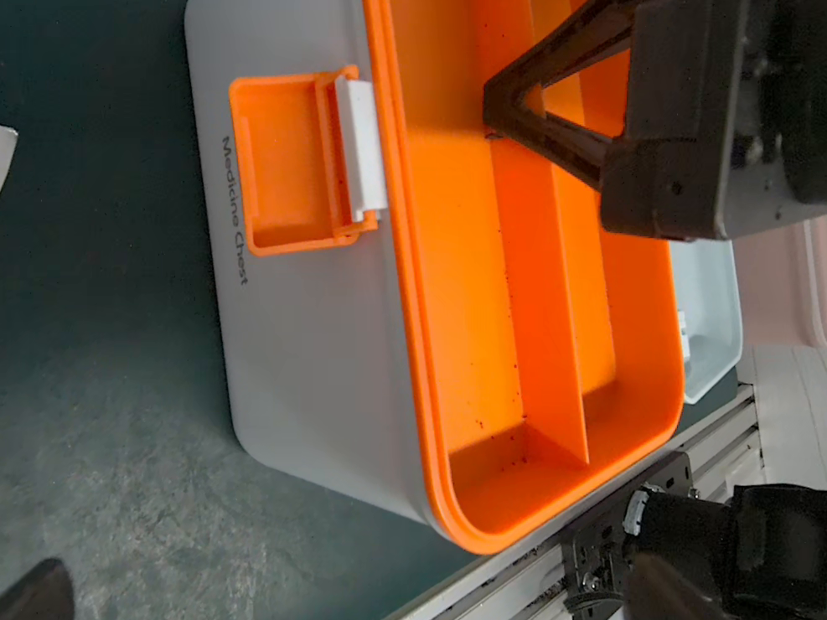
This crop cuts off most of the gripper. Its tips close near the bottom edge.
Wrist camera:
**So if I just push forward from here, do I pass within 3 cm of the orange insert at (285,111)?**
no

